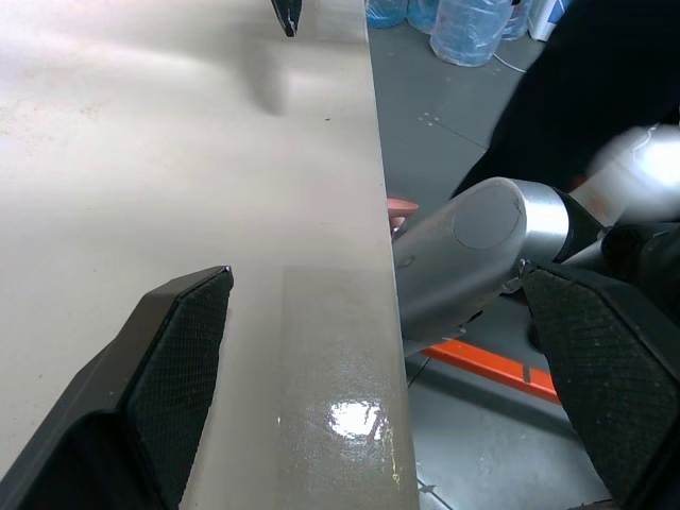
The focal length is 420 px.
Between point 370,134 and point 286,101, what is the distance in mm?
40

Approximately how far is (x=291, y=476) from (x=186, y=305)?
48 mm

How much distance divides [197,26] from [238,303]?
0.542 feet

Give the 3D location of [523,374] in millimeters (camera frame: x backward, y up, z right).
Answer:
(-769, -219, 338)

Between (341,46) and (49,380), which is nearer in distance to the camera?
(49,380)

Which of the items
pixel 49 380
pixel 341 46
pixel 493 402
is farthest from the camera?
pixel 493 402

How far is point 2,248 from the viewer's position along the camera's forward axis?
0.12 metres

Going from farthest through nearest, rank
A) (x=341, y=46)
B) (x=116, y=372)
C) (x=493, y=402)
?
(x=493, y=402)
(x=341, y=46)
(x=116, y=372)

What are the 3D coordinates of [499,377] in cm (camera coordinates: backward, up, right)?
(-77.2, -22.5, 29.6)

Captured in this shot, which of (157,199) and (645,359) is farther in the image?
(157,199)

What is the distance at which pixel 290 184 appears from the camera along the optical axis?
0.15 metres

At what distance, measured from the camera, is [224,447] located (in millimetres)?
95

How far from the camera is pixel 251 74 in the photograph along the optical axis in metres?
0.19

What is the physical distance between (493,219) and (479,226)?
1.1 cm

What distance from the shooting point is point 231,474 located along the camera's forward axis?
0.09 metres

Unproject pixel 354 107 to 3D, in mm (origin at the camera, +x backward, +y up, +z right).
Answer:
(-180, 64, 6)

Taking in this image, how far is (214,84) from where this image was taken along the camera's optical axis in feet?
0.60

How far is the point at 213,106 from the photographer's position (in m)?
0.17

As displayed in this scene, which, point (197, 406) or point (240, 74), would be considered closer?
point (197, 406)

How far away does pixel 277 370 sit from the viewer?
10.8cm

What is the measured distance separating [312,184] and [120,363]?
0.10 metres

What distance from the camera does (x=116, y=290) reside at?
11.7cm

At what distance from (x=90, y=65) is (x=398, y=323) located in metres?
0.18
